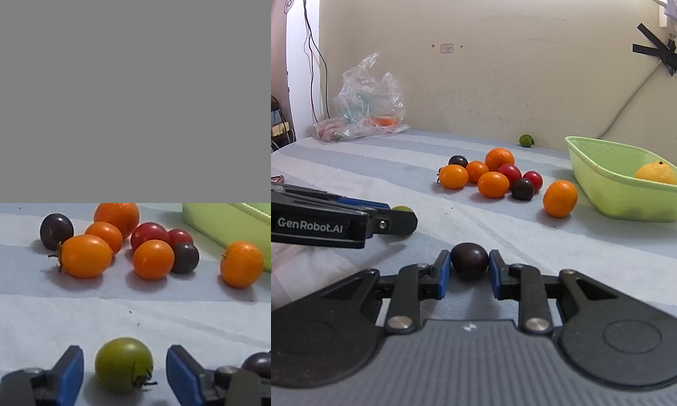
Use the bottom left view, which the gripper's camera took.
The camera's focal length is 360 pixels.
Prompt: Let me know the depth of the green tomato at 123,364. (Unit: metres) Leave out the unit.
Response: 0.149

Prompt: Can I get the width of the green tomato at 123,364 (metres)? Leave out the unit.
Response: 0.026

